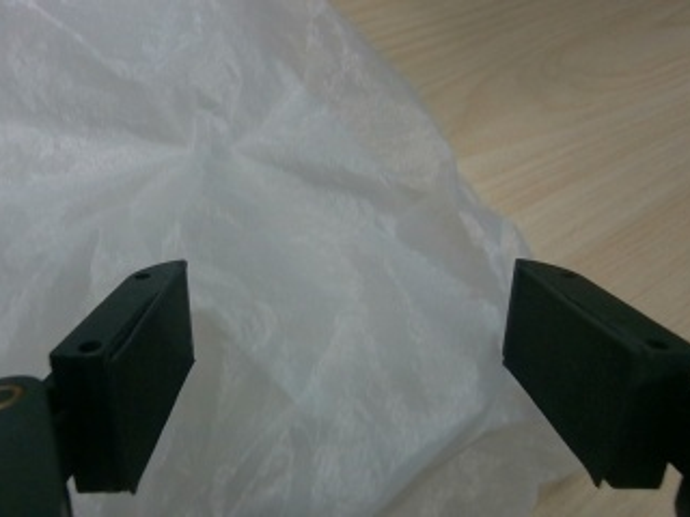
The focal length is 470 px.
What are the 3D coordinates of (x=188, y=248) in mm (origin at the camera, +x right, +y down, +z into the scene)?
(-47, -3, 137)

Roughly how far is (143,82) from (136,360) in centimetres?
13.7

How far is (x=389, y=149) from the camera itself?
6.69 inches

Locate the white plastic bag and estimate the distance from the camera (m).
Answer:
(214, 216), 0.144 m

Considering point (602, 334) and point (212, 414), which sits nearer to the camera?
point (602, 334)

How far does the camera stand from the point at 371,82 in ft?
0.62

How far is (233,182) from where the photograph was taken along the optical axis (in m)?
0.15

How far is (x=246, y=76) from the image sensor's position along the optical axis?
181 mm

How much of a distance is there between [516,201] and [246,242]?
9.3 cm

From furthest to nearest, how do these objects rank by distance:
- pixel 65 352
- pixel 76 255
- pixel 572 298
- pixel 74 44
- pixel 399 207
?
pixel 74 44 > pixel 399 207 > pixel 76 255 > pixel 572 298 > pixel 65 352

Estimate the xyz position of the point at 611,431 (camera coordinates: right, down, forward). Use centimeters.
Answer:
(4.1, 2.7, 7.4)

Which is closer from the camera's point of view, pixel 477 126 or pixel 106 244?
pixel 106 244

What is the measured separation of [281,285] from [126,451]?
0.07 metres

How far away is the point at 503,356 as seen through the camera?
0.418 ft

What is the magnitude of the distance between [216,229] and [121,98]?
2.75 inches

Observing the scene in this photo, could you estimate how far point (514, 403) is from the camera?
0.13 metres

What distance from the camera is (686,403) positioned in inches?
2.78

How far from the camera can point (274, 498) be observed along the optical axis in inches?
4.17
